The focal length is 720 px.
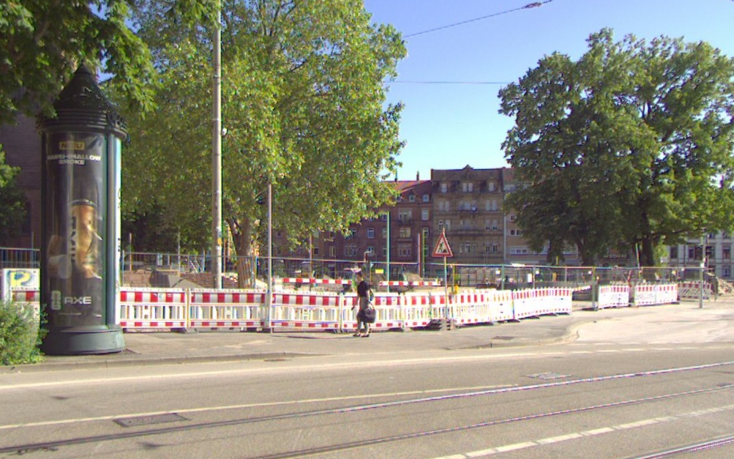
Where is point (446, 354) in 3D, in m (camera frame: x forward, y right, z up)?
(13.35, 1.43, -2.21)

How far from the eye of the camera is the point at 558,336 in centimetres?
1804

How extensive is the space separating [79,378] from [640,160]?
54.2m

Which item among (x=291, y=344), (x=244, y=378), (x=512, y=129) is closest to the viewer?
(x=244, y=378)

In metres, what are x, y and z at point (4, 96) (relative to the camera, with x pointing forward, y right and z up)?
(13.87, -7.26, 2.56)

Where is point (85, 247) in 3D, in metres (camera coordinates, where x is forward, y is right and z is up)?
(12.80, -5.20, -0.32)

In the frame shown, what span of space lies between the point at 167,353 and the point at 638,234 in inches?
2292

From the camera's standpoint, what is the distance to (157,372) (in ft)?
34.5

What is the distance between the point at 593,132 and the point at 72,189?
49.8 m

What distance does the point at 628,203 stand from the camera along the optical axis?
60805 millimetres

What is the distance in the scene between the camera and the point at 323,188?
118 feet

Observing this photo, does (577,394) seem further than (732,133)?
No

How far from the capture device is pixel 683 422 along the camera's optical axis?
7308 mm

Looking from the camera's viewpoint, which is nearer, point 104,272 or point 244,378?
point 244,378

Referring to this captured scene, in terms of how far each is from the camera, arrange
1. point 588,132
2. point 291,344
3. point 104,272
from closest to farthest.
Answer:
point 104,272
point 291,344
point 588,132

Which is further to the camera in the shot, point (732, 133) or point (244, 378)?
point (732, 133)

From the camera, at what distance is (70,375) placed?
9.98 meters

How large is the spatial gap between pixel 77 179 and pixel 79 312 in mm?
2338

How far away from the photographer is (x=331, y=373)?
1057 centimetres

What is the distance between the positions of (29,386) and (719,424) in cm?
803

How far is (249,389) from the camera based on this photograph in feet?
28.8

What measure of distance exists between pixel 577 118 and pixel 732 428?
191 ft

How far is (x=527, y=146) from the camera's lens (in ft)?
210
